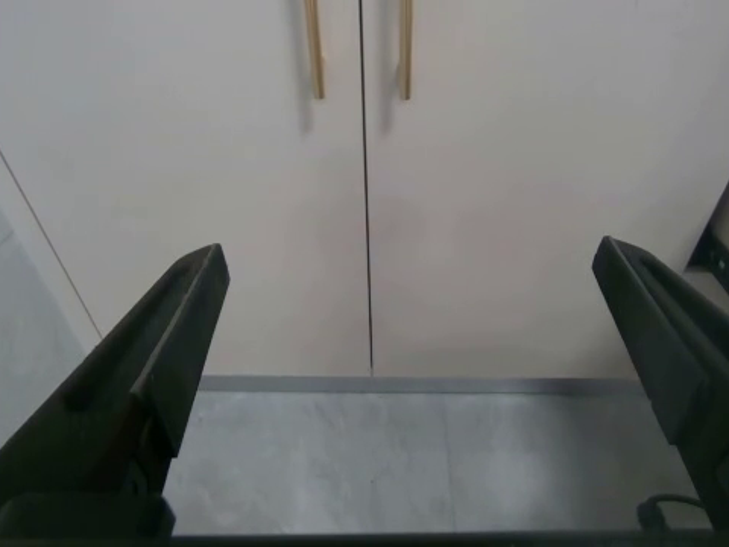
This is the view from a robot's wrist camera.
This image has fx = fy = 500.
Q1. Need depth of the spot at (123,28) from the camera. Give it in cm.
A1. 41.5 cm

Q2. The spot at (78,164) is how far from the camera (cm)?
A2. 49.9 cm

Q3. Is the spot at (374,380) more in the foreground than the spot at (330,281)?
A3. No

